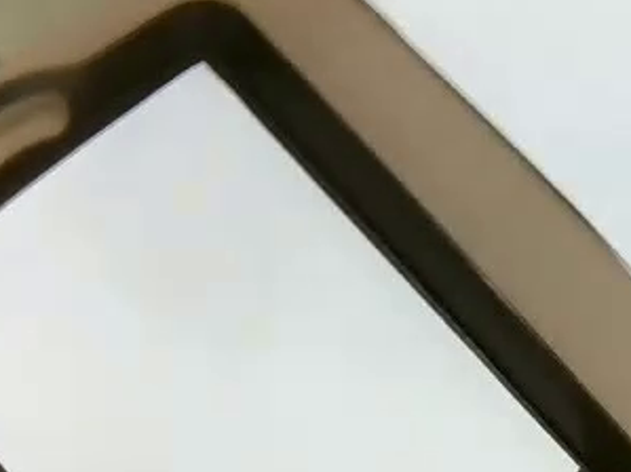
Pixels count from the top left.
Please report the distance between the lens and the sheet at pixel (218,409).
35.3 cm
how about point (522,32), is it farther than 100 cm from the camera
No
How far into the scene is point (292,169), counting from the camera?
39.6 cm
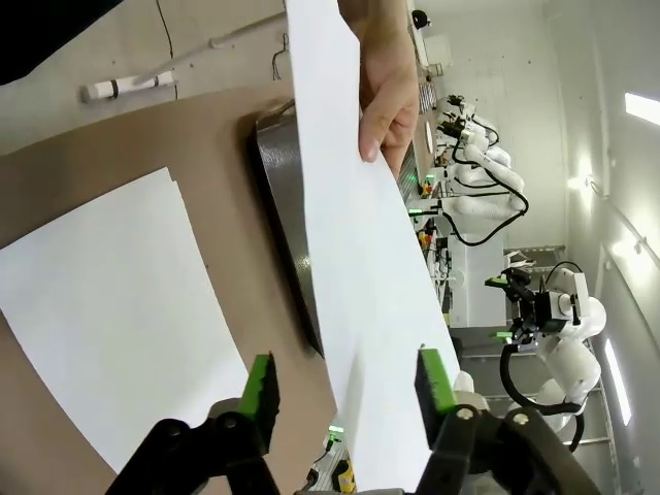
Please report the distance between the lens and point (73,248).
24.2 cm
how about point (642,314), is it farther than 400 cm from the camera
No
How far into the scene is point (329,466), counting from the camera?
96.5 cm
